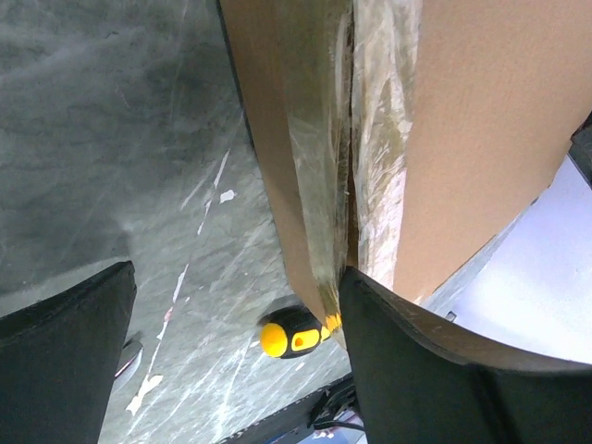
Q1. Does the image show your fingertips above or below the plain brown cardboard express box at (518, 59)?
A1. Below

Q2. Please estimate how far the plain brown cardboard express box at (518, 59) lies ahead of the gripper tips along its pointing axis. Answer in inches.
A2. About 2.2 in

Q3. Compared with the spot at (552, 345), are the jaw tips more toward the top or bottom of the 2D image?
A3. Top

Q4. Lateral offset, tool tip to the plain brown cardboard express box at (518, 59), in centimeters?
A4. Right 10.1 cm

